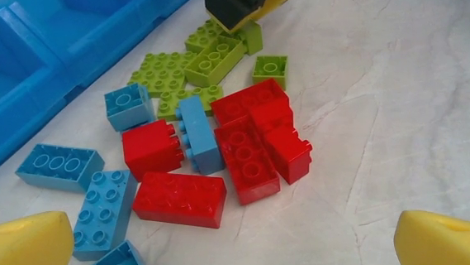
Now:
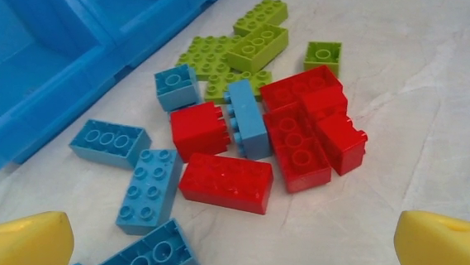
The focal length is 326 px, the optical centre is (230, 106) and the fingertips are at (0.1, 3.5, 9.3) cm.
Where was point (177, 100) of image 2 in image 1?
[128, 119]
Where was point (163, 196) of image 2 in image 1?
[117, 218]
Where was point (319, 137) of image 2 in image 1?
[267, 149]
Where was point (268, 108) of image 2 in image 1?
[219, 122]
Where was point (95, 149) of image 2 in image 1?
[44, 175]
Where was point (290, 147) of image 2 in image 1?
[240, 160]
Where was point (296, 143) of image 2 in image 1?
[246, 156]
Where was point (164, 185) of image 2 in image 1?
[117, 207]
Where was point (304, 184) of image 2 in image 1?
[255, 195]
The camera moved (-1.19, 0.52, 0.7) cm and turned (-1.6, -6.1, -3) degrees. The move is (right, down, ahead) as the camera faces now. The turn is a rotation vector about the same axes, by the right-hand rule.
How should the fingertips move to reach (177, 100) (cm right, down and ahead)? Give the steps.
Same point in image 1: (128, 119)
Lens distortion: small
Without the rotation = (128, 119) rotated by (1.6, 6.1, 3) degrees = (165, 105)
Parallax in x = 165 - 177 = -12 px
Pixels from centre = 165 - 230 = -65 px
Depth = (focal length * move right - pixels from centre * move ahead) / parallax = (326 * (-1.19) - (-65) * 0.7) / (-12) = (-387.94 - (-45.5)) / (-12) = -342.44 / (-12) = 28.5 cm
Right of the camera = (x - centre x) * depth / focal length = (177 - 230) * 28.5 / 326 = -4.6 cm
Down from the camera = (y - centre y) * depth / focal length = (100 - 106) * 28.5 / 326 = -0.5 cm
From the fingertips = (right, down, depth) - fingertips = (-4.6, -0.5, 28.5) - (0.1, 3.5, 9.3) = (-4.7, -4.0, 19.2) cm
Would the fingertips close on that exact spot? no
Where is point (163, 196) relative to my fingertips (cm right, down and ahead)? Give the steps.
Same point in image 1: (117, 218)
Lens distortion: small, but the parallax is too slight for a reliable depth
Estimated depth: about 23.5 cm
Right of the camera = (x - centre x) * depth / focal length = (163 - 230) * 23.5 / 326 = -4.8 cm
Down from the camera = (y - centre y) * depth / focal length = (196 - 106) * 23.5 / 326 = 6.5 cm
From the fingertips = (right, down, depth) - fingertips = (-4.8, 6.5, 23.5) - (0.1, 3.5, 9.3) = (-4.9, 3.0, 14.2) cm
Would the fingertips close on that exact spot? no
